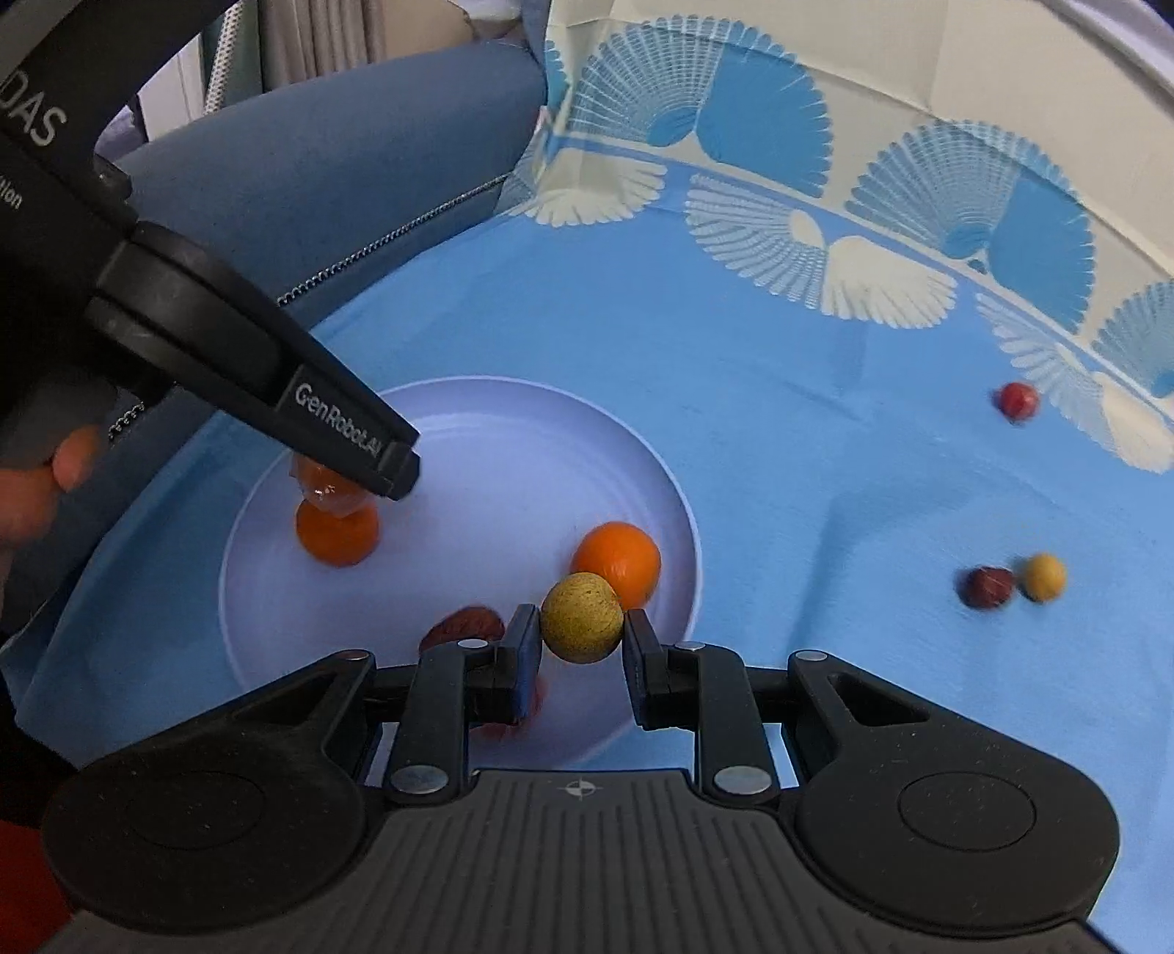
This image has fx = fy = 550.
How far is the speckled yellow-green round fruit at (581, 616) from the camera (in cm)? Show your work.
Real size: about 2.3 cm
Endpoints: (581, 572), (581, 663)
Size in the image = 663 - 572 = 91 px
Distance = focal length * real size / size in the image = 550 * 2.3 / 91 = 13.9 cm
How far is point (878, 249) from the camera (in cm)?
42.5
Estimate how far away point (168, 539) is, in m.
0.219
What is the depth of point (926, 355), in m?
0.345
